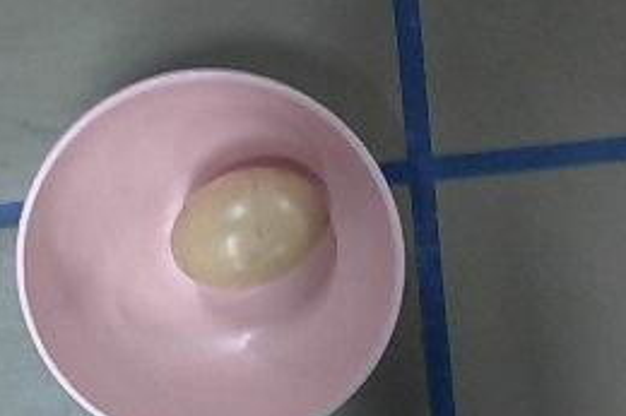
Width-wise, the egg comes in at 2.2 inches.
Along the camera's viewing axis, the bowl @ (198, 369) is 16.9 inches out.
